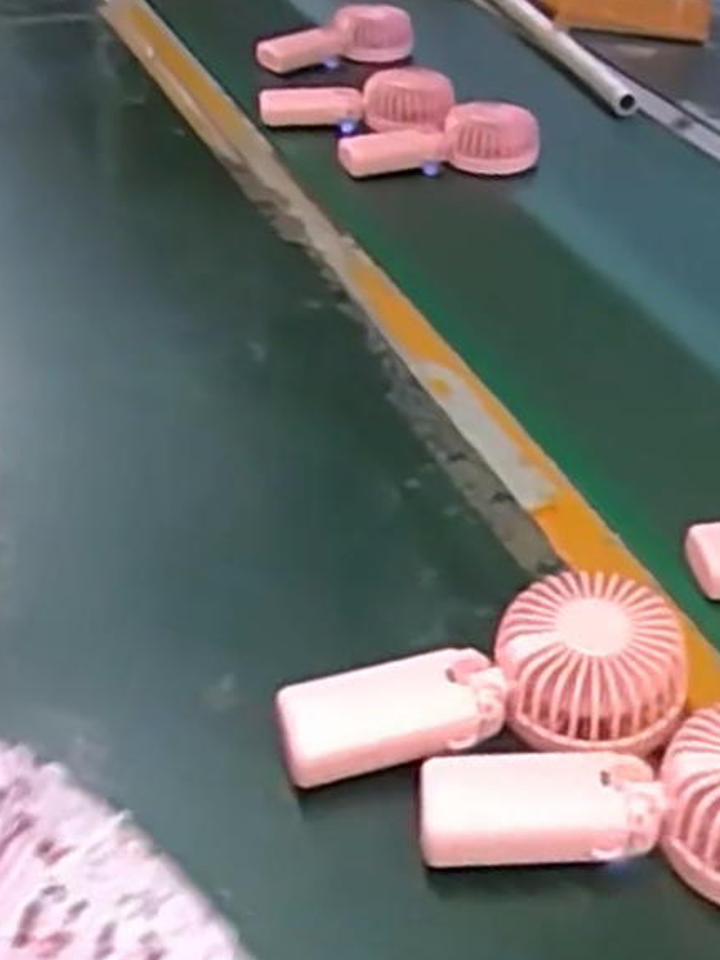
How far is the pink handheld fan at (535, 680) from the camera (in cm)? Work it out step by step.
Opposite edges: (274, 698), (687, 657)
Real size ≈ 18.7 cm
Size in the image = sqrt((687 - 274)^2 + (698 - 657)^2) = 415 px
Focal length ≈ 1240 px
Distance from the camera = focal length * real size / size in the image = 1240 * 18.7 / 415 = 55.9 cm
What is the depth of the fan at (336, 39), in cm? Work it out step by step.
Opposite edges: (255, 46), (413, 30)
Real size ≈ 16.7 cm
Size in the image = sqrt((413 - 255)^2 + (46 - 30)^2) = 159 px
Distance from the camera = focal length * real size / size in the image = 1240 * 16.7 / 159 = 130.2 cm
